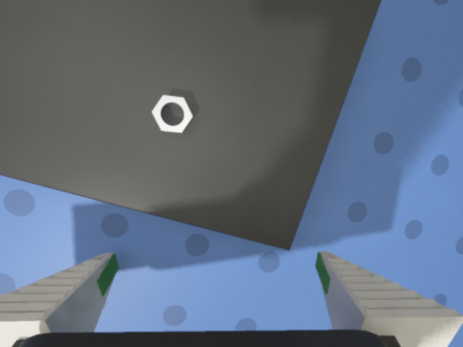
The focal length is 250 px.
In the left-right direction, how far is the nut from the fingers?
It comes to 1.6cm left.

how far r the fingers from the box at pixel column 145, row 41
10.0cm away.

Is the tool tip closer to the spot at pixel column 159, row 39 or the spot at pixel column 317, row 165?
The spot at pixel column 317, row 165 sits closer.

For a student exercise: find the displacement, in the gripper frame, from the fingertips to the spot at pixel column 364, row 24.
The fingertips need to go 6.6cm right, 10.3cm up and 3.2cm forward.

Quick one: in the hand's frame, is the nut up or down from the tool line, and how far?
Moving 7.5cm up aligns it.

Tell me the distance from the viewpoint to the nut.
Roughly 9.4cm.

